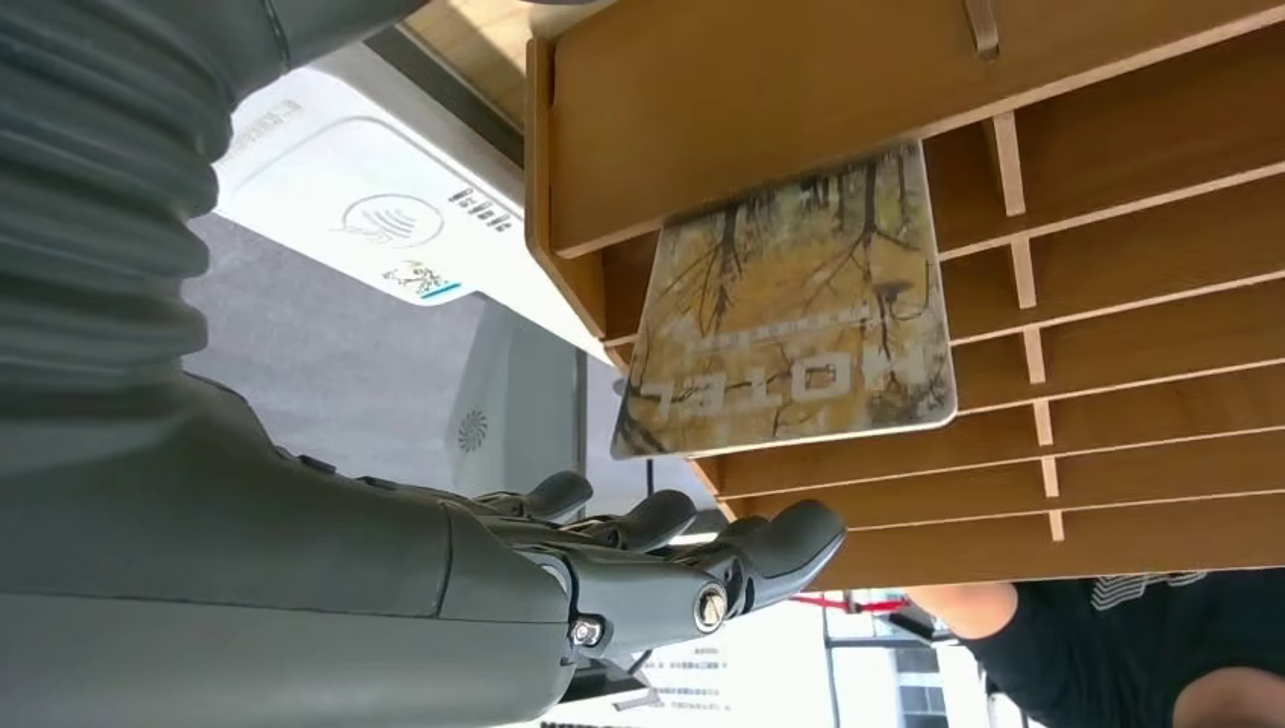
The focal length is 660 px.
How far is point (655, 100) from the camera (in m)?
0.151
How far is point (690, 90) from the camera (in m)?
0.146
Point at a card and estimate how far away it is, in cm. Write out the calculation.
Location: (790, 304)
Edge pixels: (642, 319), (939, 282)
Size in pixels = √((939 - 642)² + (319 - 282)²) = 299 px
Physical size ≈ 5.3 cm
Distance from the camera = focal length × physical size / size in pixels = 660 × 5.3 / 299 = 11.7 cm
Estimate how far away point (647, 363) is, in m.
0.123
